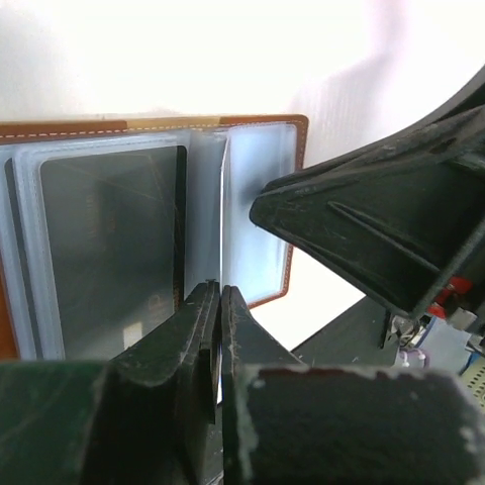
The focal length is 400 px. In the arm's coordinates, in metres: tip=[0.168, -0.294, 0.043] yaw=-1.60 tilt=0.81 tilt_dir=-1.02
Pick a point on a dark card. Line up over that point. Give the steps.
Dark card: pixel (114, 253)
Where the gripper would land: (177, 259)
Offset right in the image ≈ -0.027 m
Offset up in the image ≈ 0.013 m
Image right, in the arm's axes = (cos(yaw), sin(yaw)) = (cos(-1.60), sin(-1.60)) = (-0.029, -1.000)
Image up, in the arm's axes = (-sin(yaw), cos(yaw)) = (1.000, -0.029)
Move = offset right × image right + offset up × image up = -0.027 × (-0.029, -1.000) + 0.013 × (1.000, -0.029) = (0.014, 0.027) m
Goal = tip + move = (0.168, -0.294) + (0.014, 0.027) = (0.182, -0.267) m
Distance to move = √(0.014² + 0.027²) = 0.030 m
Lined up before moving (within 0.02 m)? 0.030 ≥ 0.02, so no
